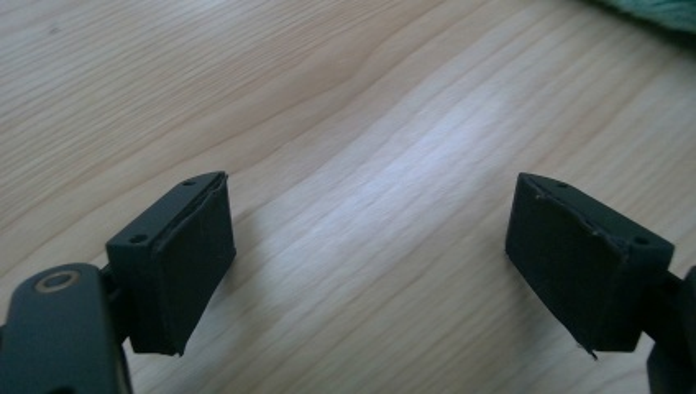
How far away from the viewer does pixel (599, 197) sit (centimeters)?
About 11 centimeters.
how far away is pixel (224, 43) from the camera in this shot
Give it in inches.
About 5 inches.
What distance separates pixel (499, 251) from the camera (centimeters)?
About 11 centimeters.
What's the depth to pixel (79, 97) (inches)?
About 5 inches.
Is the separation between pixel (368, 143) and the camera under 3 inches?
No.
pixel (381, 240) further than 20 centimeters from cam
No.
